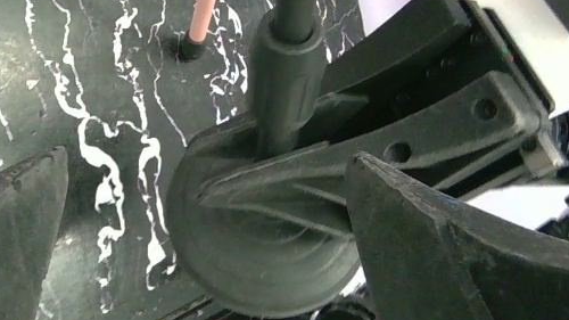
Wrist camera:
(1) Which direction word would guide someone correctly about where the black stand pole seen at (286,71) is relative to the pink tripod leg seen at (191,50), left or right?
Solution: right
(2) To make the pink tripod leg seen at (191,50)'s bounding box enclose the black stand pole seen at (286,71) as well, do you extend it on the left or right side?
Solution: right
